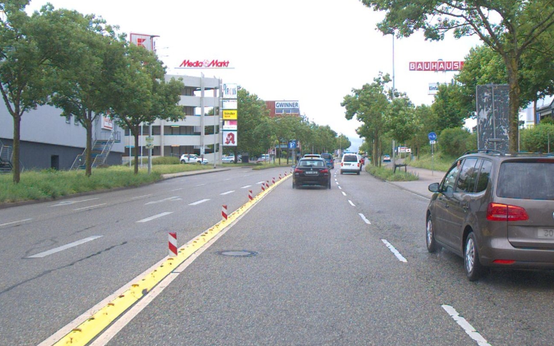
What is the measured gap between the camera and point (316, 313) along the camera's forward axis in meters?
6.98

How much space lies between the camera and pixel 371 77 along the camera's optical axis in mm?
75024

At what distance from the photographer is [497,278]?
7.95 meters

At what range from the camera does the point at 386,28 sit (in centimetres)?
1979

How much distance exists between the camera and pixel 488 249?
819 cm

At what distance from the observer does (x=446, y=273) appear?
9272 mm

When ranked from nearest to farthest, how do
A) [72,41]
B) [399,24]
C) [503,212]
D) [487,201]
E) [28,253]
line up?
[503,212]
[487,201]
[28,253]
[399,24]
[72,41]

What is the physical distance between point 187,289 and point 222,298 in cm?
66

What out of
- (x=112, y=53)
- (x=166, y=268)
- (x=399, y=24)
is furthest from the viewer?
(x=112, y=53)

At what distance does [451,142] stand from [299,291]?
225 feet

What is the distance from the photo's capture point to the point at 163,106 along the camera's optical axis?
157 ft

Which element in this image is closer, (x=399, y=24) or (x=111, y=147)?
(x=399, y=24)

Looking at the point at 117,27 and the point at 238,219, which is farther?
the point at 117,27

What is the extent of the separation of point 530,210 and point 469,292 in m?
1.18

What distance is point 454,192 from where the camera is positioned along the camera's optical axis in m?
10.2

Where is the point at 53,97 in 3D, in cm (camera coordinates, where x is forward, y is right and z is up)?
(3777, -1197, 385)

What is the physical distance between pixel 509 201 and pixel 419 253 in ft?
12.1

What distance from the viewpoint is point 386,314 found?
6.82m

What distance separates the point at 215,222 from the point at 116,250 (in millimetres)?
4939

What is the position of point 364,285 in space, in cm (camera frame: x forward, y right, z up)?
(839, 106, -130)

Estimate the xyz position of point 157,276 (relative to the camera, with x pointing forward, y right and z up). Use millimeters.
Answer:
(8517, -1444, -1195)

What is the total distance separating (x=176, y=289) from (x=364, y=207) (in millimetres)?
13822

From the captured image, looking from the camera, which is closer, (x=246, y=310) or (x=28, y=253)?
(x=246, y=310)
